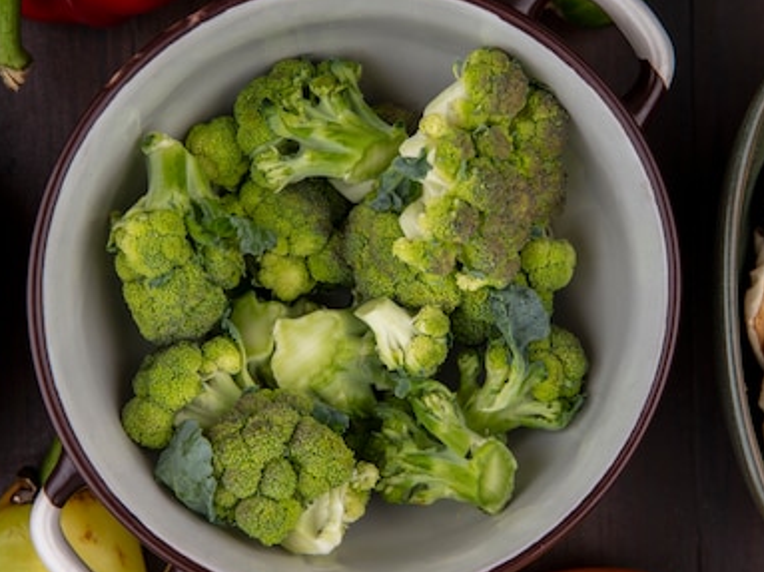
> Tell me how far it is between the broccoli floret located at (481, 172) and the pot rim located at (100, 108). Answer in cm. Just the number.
11.3
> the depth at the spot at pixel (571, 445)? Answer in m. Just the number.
0.587
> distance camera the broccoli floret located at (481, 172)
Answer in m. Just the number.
0.557
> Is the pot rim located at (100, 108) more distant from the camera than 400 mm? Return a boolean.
true
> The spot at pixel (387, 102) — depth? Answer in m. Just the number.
0.612
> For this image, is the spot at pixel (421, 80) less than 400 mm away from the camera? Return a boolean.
false
